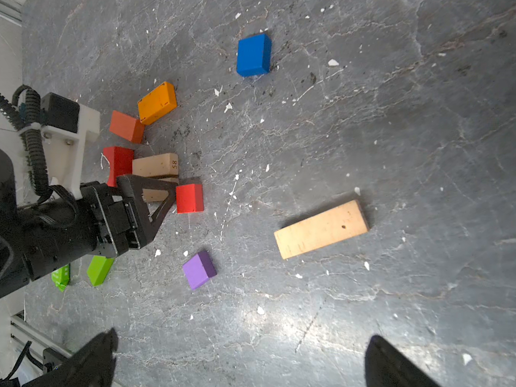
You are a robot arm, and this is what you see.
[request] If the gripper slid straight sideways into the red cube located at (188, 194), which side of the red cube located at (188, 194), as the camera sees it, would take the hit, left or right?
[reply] right
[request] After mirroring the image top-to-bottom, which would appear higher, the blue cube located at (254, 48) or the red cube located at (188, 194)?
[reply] the red cube
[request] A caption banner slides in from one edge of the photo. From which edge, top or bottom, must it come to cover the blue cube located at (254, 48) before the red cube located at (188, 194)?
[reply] top
